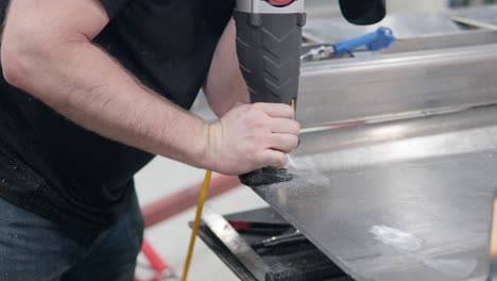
- camera-to-hand tool on bench located at <352, 45> distance (meters): 1.89
- the tool's black grip located at <269, 68> distance from lens (meters): 1.51
- distance camera to the surface at <7, 50> (meters): 1.42
